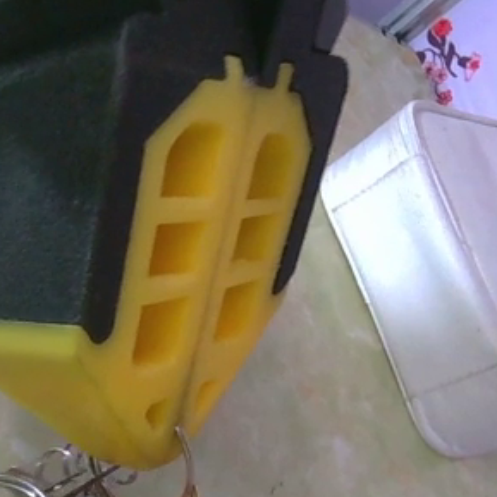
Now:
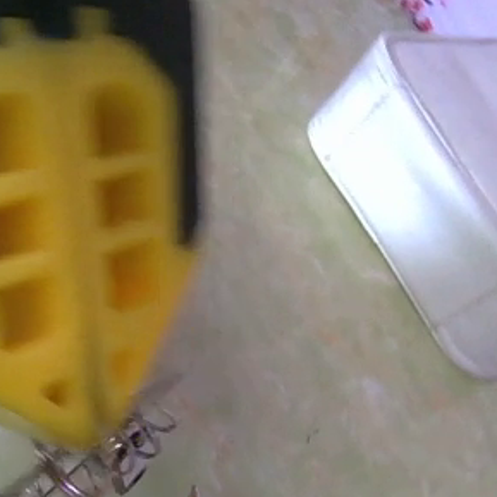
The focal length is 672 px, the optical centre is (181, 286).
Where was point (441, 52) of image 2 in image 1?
[462, 129]
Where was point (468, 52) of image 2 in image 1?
[488, 134]
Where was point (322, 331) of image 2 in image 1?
[302, 383]
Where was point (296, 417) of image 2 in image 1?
[264, 466]
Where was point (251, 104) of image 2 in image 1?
hidden
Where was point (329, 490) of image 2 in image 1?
out of view
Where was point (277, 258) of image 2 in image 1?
hidden
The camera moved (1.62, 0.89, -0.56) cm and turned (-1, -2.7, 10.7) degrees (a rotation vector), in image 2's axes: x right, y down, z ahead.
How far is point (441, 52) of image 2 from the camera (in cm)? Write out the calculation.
Match in image 1: (462, 129)
Lens distortion: small
Corrected for the turn = (462, 129) rotated by (1, 2.7, -10.7) degrees = (465, 60)
Shift in x = 465 - 441 = 24 px
Pixels from centre = 465 - 181 = 284 px
Depth = (focal length * move right - pixels from centre * move ahead) / shift = (672 * 1.62 - 284 * (-0.56)) / 24 = (1088.64 - (-159.04)) / 24 = 1247.68 / 24 = 52.0 cm
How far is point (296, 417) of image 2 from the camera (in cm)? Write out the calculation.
Match in image 1: (264, 466)
Lens distortion: small
Corrected for the turn = (264, 466) rotated by (1, 2.7, -10.7) degrees = (327, 433)
Shift in x = 327 - 296 = 31 px
Pixels from centre = 327 - 181 = 146 px
Depth = (focal length * move right - pixels from centre * move ahead) / shift = (672 * 1.62 - 146 * (-0.56)) / 31 = (1088.64 - (-81.76)) / 31 = 1170.4 / 31 = 37.8 cm
